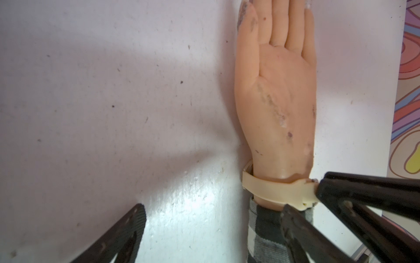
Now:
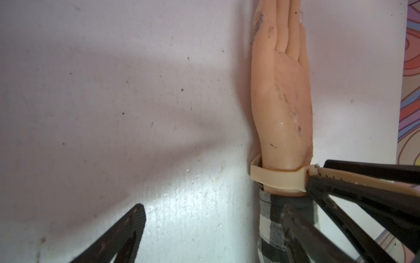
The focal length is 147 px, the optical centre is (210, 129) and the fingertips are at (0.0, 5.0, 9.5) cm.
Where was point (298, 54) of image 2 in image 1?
[301, 47]
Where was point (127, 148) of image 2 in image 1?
[117, 146]
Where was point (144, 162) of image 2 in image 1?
[137, 163]
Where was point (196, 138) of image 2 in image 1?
[196, 136]
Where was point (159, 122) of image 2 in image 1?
[154, 117]
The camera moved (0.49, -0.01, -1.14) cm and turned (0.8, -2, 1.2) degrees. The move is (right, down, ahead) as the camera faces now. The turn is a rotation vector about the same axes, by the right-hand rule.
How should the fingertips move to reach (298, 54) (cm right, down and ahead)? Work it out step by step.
In image 1: (301, 47)
Lens distortion: small
Corrected for the turn = (301, 47) rotated by (-0.8, 2, -1.2) degrees = (306, 46)
Parallax in x = 306 - 298 = 8 px, too small to triangulate
Depth by eye ~ 14.2 cm
Right of the camera ~ 8.5 cm
Down from the camera ~ -6.7 cm
From the fingertips = (right, down, depth) - fingertips = (8.5, -6.7, 14.2) - (0.0, 5.0, 9.5) = (8.5, -11.7, 4.7) cm
Between the fingers? no
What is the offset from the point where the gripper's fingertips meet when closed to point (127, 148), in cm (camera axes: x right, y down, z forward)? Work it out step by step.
In image 1: (117, 146)
Lens distortion: small
Corrected for the turn = (117, 146) rotated by (-0.8, 2, -1.2) degrees = (124, 150)
Parallax in x = 124 - 127 = -3 px, too small to triangulate
Depth by eye ~ 10.3 cm
Right of the camera = (x - centre x) * depth / focal length = (127 - 210) * 10.3 / 147 = -5.8 cm
Down from the camera = (y - centre y) * depth / focal length = (148 - 129) * 10.3 / 147 = 1.3 cm
From the fingertips = (right, down, depth) - fingertips = (-5.8, 1.3, 10.3) - (0.0, 5.0, 9.5) = (-5.8, -3.7, 0.8) cm
Between the fingers? no
